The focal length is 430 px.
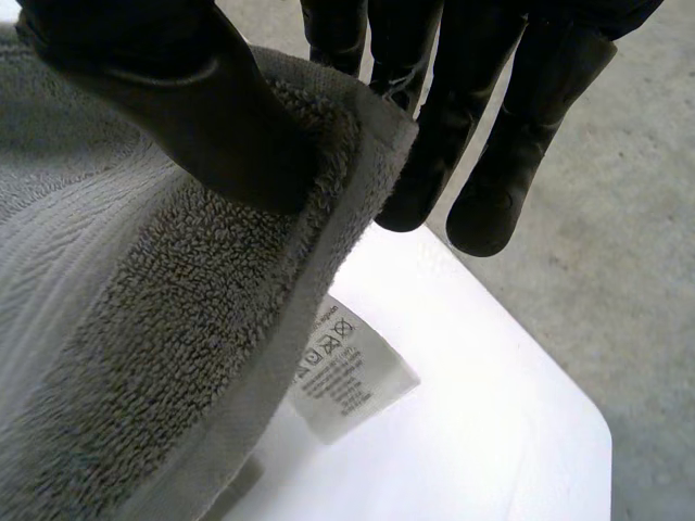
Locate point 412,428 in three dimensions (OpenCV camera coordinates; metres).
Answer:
(0.063, 0.159, 0.395)

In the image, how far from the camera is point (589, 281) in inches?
23.83

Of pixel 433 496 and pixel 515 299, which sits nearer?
pixel 433 496

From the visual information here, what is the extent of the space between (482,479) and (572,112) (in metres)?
0.463

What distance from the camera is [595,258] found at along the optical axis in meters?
0.593

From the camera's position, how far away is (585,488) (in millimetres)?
495

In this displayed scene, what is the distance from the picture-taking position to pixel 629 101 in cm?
52.4

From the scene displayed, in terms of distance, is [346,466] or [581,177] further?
[581,177]

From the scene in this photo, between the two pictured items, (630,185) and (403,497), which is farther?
(630,185)

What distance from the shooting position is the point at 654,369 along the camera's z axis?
0.593 m

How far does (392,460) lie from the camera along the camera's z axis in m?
0.359

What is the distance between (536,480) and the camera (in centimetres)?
44.9

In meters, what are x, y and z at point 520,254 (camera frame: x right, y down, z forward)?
(0.268, -0.004, 0.645)

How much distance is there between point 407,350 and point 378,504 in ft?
0.579

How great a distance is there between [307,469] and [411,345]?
0.202 m

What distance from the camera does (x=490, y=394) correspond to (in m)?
0.497

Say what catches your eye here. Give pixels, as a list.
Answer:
- white care label (348,375)

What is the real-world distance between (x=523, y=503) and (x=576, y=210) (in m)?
0.381
